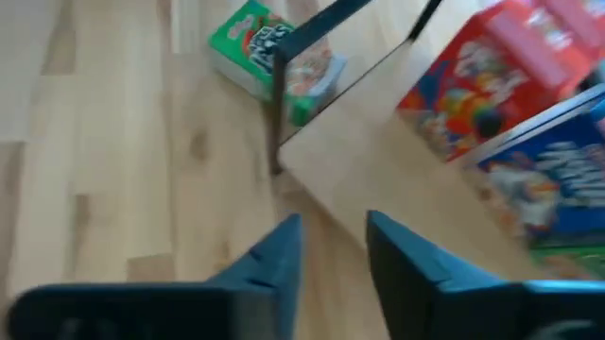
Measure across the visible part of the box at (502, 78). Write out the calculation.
Real size ≈ 12.3 cm
Edge pixels: (437, 155), (541, 33)
Size in the image = √((541 - 437)² + (155 - 33)²) = 160 px
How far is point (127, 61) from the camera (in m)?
0.32
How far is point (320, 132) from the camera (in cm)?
28.1
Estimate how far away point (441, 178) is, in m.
0.28
